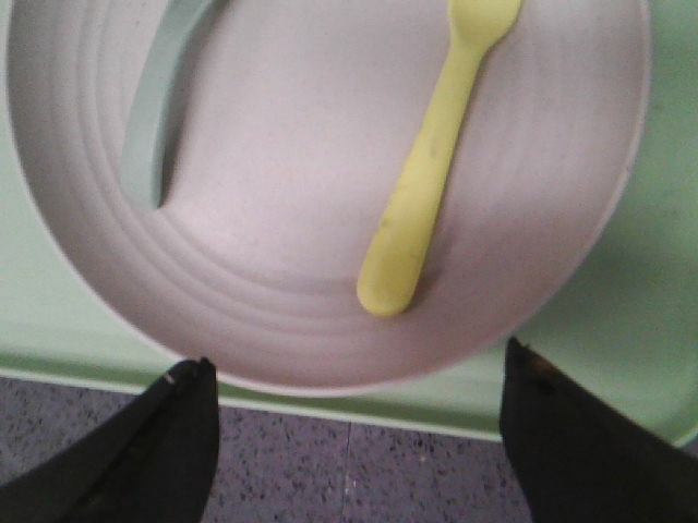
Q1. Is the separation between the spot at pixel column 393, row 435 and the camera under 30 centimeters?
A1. Yes.

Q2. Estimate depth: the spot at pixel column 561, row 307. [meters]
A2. 0.213 meters.

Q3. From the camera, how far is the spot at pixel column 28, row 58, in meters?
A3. 0.200 meters.

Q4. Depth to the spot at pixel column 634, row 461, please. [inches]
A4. 2.8 inches.

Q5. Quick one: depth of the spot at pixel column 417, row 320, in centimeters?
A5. 20.6 centimeters.

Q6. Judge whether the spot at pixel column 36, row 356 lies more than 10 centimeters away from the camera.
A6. Yes.

